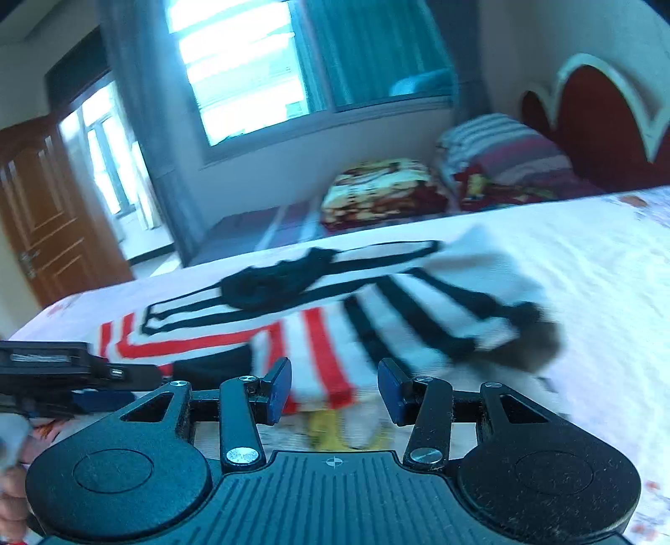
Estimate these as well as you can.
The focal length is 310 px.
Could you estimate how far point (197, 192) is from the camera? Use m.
1.71 m
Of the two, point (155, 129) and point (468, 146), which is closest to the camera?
Point (468, 146)
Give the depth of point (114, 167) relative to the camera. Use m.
2.99 m
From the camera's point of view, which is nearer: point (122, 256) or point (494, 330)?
Point (494, 330)
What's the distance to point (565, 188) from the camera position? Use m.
0.94 m
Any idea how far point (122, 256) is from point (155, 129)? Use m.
1.24 m
